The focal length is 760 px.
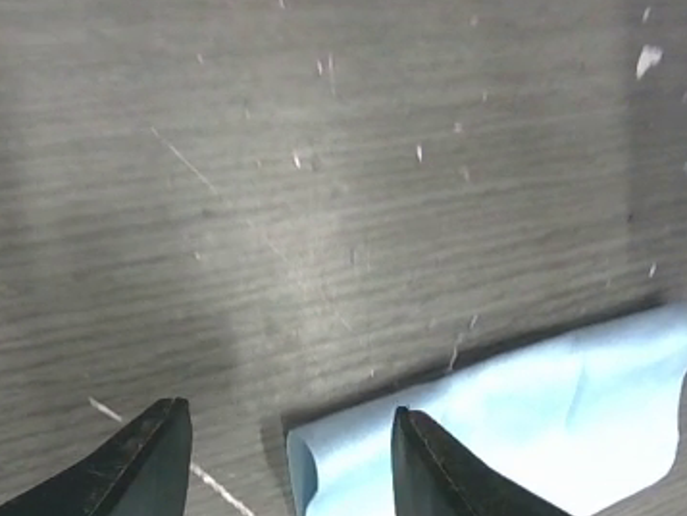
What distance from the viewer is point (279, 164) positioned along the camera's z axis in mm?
180

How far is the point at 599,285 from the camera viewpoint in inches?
9.17

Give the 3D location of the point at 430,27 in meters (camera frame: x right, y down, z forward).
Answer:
(0.021, -0.057, 0.196)

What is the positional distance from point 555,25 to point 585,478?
0.14 m

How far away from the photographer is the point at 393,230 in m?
0.20

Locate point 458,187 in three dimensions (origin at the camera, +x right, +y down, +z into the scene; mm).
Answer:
(30, -18, 205)

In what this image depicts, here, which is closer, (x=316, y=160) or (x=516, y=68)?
(x=316, y=160)

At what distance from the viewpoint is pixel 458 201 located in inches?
8.08

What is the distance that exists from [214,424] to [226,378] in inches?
0.46

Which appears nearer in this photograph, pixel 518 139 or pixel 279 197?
pixel 279 197

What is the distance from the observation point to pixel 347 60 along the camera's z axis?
0.19 meters

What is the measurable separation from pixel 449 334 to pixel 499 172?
1.81 inches

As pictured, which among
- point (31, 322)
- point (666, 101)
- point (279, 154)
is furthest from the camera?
point (666, 101)

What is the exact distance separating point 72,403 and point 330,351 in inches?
2.54

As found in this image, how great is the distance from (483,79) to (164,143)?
0.287ft

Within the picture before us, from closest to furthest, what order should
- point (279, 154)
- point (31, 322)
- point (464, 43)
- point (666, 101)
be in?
1. point (31, 322)
2. point (279, 154)
3. point (464, 43)
4. point (666, 101)

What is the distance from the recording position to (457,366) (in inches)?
8.31

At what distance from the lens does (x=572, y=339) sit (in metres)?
0.22

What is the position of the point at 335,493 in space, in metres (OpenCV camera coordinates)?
(-0.002, 0.059, 0.185)

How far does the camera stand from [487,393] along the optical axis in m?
0.20

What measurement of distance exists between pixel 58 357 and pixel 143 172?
4.5 centimetres

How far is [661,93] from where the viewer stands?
236 millimetres

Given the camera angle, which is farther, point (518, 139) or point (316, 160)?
point (518, 139)
